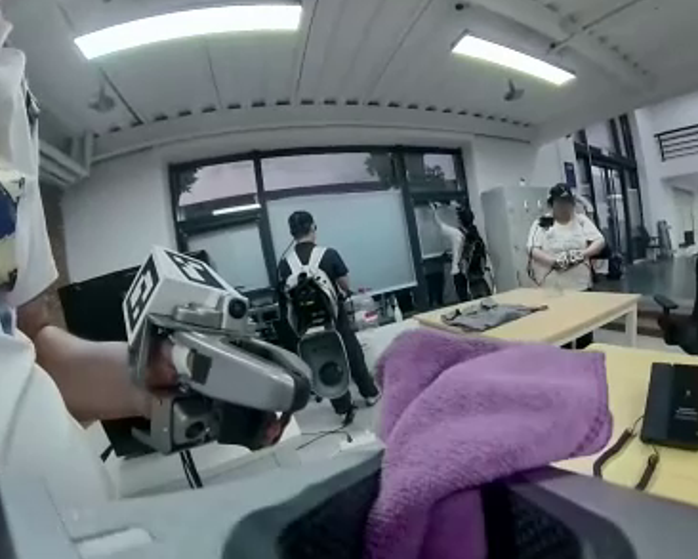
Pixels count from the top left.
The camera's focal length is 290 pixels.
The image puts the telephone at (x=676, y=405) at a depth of 0.26 m.
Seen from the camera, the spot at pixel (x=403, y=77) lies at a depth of 2.48 m.
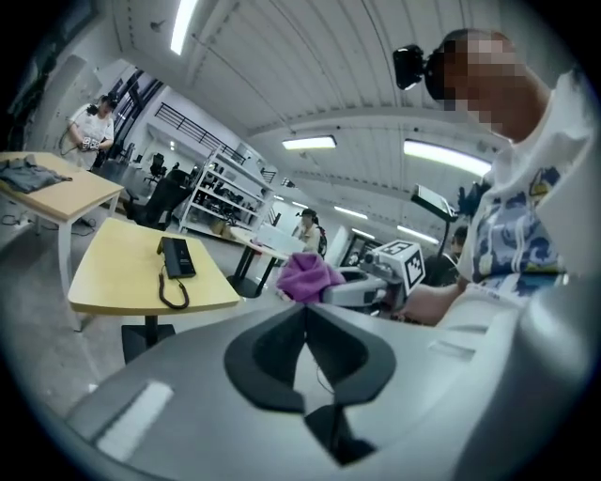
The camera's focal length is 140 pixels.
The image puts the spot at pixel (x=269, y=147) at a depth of 3.40 m.
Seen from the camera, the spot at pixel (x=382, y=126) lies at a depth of 1.41 m.
